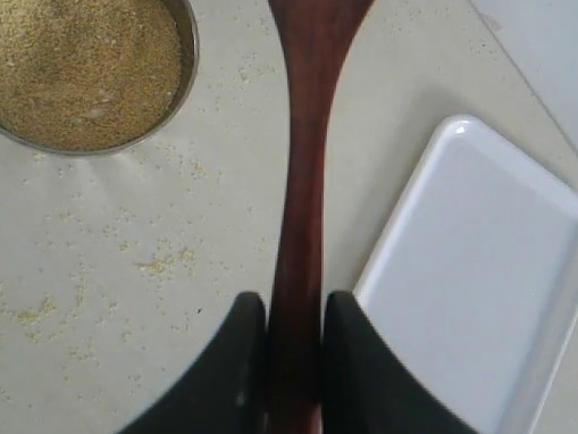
farther target (the spot at pixel 145,234, the spot at pixel 404,412): spot at pixel 145,234
the spot at pixel 85,227 ↔ the spoon located at 304,163 distance (m): 0.299
